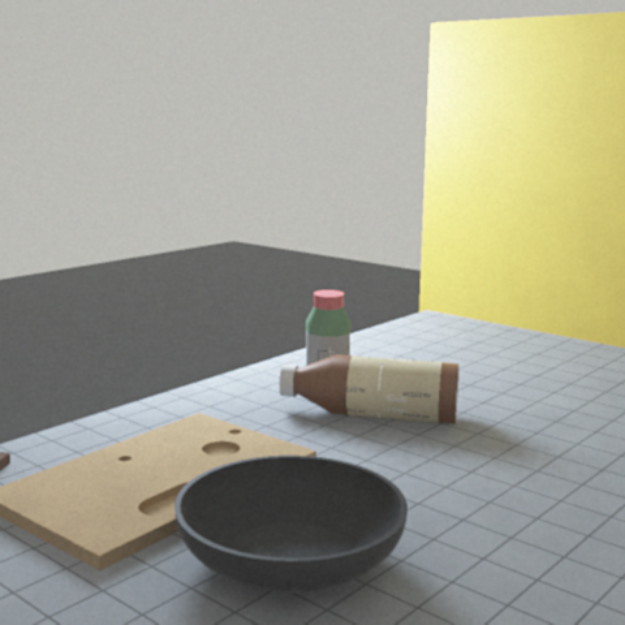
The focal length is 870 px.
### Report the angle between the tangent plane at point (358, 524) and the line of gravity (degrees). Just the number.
53

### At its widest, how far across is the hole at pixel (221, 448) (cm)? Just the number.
3

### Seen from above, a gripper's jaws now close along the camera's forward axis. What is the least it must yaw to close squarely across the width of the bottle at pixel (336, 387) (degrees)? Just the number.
12

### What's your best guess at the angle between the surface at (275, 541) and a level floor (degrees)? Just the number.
0

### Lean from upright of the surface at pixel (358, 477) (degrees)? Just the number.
10

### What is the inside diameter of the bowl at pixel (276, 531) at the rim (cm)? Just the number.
14

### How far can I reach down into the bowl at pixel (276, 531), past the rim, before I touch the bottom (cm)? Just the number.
4

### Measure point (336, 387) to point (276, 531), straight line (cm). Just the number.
22

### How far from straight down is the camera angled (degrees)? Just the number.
76

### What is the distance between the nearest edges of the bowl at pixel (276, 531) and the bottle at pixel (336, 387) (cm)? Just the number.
17

